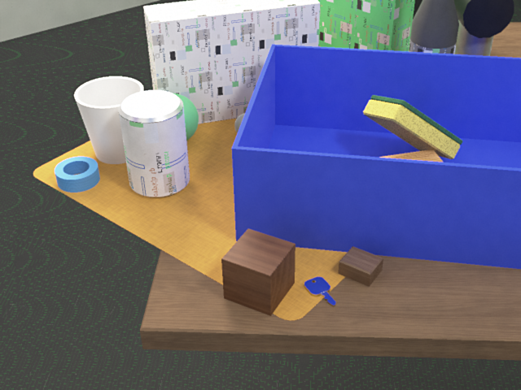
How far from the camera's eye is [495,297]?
0.684 metres

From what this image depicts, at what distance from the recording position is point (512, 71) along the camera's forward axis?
2.821ft

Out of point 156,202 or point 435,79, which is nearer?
point 156,202

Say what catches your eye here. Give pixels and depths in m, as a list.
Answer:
- block (259,271): 0.641 m
- key (319,289): 0.691 m

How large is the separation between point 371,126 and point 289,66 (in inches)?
5.49

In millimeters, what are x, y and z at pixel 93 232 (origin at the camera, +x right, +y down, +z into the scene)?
(-526, 119, 2174)

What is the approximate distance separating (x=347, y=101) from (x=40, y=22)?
2950mm

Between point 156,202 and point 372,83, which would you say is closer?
point 156,202

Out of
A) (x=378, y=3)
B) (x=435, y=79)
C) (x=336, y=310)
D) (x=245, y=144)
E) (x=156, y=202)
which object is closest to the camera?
(x=336, y=310)

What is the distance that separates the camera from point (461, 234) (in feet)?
2.309

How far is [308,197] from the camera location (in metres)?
0.710

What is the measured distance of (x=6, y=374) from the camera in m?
1.717

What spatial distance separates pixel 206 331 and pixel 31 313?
1.377 m

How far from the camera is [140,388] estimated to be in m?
1.677

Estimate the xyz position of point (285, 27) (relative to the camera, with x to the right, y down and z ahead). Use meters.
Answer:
(0.033, -0.225, 0.926)

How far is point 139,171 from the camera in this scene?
806mm

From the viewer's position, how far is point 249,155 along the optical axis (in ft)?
2.270

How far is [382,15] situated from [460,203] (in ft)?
1.357
